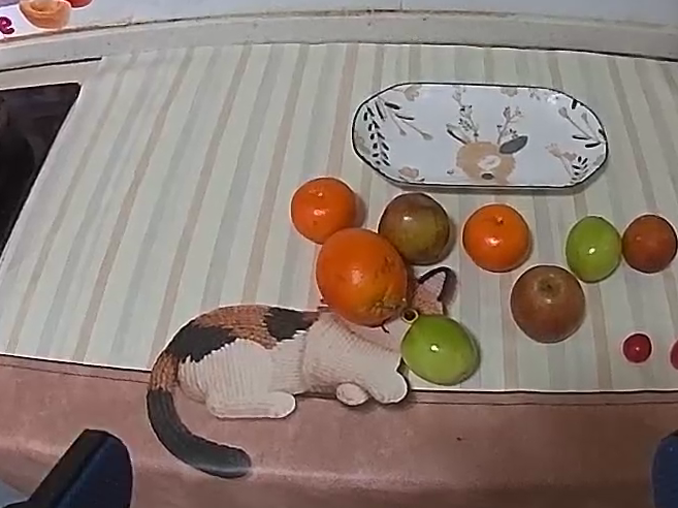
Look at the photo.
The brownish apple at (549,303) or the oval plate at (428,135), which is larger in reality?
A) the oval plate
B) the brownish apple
A

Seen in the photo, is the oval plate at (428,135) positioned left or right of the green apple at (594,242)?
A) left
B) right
A

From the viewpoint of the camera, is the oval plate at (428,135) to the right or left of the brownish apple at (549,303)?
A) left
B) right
A

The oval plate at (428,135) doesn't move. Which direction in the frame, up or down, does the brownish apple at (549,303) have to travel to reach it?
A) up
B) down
A

